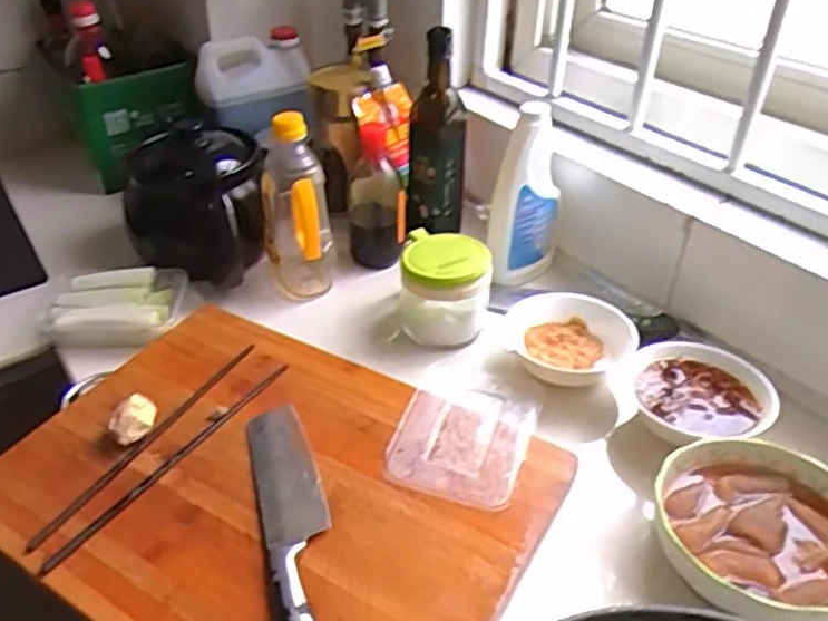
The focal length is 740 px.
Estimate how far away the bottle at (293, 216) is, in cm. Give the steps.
Edges: (282, 111), (306, 301)
Physical size ≈ 22.6 cm
Size in the image = √((306 − 282)² + (301 − 111)²) = 192 px
Depth = focal length × physical size ÷ size in the image = 740 × 22.6 ÷ 192 = 87.1 cm
